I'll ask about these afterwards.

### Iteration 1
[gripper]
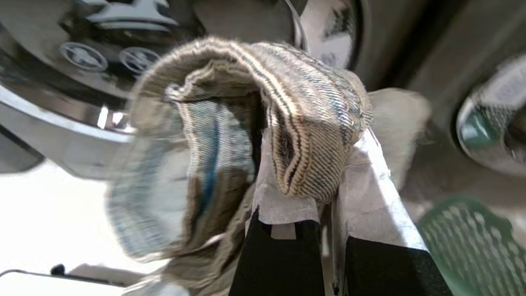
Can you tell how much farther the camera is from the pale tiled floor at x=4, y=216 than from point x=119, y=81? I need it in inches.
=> 16.8 in

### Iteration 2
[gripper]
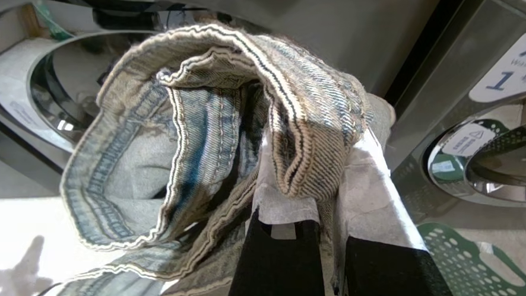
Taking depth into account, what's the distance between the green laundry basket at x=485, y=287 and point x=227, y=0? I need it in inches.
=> 34.9 in
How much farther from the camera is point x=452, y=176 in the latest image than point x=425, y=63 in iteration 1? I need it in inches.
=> 9.0 in
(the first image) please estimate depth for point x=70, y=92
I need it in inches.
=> 23.4 in
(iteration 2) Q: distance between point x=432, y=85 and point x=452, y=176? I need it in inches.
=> 11.3 in
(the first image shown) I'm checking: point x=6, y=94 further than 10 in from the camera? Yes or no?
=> Yes
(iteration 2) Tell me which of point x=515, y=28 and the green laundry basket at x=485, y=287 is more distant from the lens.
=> The green laundry basket at x=485, y=287
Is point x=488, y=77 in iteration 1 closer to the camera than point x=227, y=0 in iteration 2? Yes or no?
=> No
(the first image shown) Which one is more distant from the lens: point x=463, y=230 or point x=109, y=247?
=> Point x=109, y=247
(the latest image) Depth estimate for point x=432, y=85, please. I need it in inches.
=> 20.7 in
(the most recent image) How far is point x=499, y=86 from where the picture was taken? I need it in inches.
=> 18.5 in
